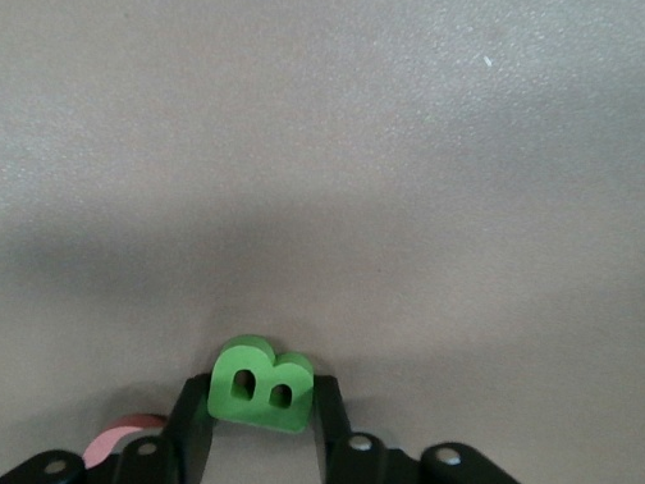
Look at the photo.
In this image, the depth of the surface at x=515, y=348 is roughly 15.6 centimeters.
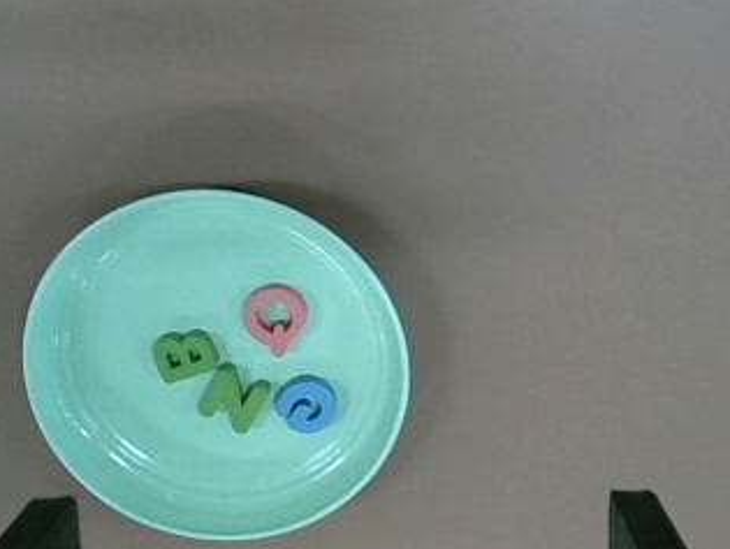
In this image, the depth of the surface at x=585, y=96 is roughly 43.5 centimeters.
